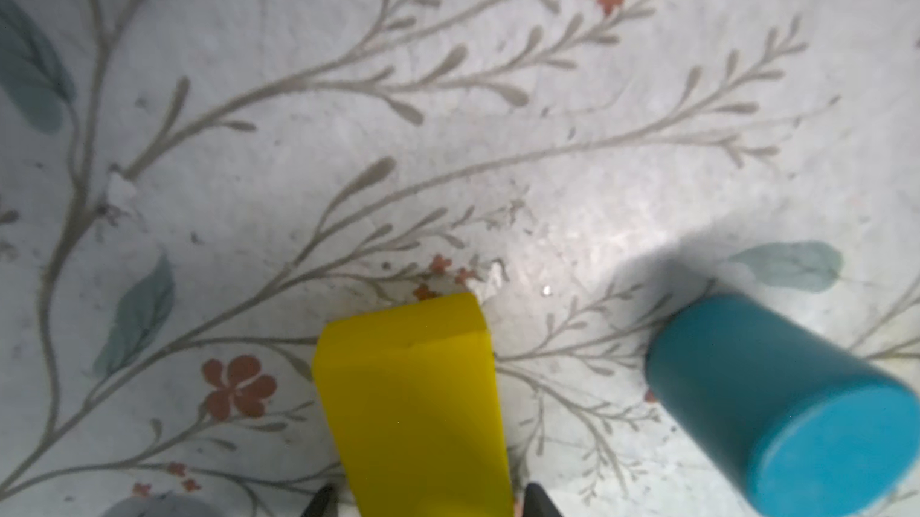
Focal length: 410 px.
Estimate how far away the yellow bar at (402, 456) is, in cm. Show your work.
Actual size ≈ 3.0 cm
Opposite edges: (344, 469), (503, 434)
Apparent size = √((503 - 344)² + (469 - 434)²) = 163 px
Distance from the camera = focal length · actual size / apparent size = 410 · 3.0 / 163 = 7.5 cm
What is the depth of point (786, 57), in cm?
7.0
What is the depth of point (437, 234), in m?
0.076
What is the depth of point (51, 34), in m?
0.060
